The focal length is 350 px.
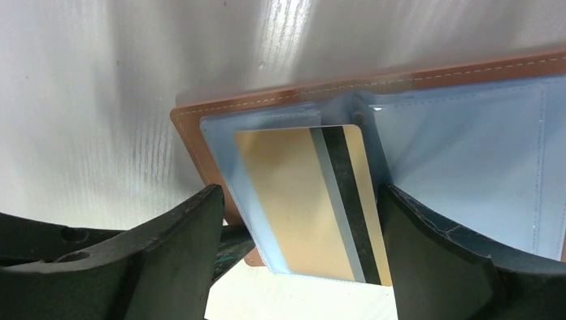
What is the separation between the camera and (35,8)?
0.150 metres

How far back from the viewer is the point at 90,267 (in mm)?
63

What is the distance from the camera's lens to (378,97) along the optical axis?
12.7cm

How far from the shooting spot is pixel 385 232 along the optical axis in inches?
5.37

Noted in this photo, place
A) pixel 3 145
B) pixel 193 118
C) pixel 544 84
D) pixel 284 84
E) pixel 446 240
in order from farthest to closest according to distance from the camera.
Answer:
pixel 3 145
pixel 193 118
pixel 284 84
pixel 544 84
pixel 446 240

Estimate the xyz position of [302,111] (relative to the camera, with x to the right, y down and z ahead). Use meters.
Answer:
(0.008, -0.018, 0.130)

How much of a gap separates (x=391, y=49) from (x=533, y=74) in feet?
0.148

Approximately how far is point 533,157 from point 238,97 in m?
0.114

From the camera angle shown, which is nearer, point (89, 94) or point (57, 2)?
point (57, 2)

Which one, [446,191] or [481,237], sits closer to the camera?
[481,237]

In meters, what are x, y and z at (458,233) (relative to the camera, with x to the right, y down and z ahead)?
(0.045, 0.019, 0.088)

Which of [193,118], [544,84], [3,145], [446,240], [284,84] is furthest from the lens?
[3,145]

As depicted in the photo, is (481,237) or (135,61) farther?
(135,61)

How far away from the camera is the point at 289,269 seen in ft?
0.584

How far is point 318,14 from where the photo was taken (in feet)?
0.384

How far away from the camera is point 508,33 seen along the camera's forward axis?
103mm

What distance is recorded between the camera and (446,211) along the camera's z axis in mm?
145

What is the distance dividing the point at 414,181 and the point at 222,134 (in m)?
0.080

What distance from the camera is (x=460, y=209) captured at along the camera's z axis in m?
0.143

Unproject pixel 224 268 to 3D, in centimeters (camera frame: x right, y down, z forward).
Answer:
(-2.7, 5.2, 17.1)

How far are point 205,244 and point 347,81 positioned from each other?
3.01 inches

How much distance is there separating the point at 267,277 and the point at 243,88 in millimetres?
123

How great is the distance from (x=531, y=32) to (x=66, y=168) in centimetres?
23.1
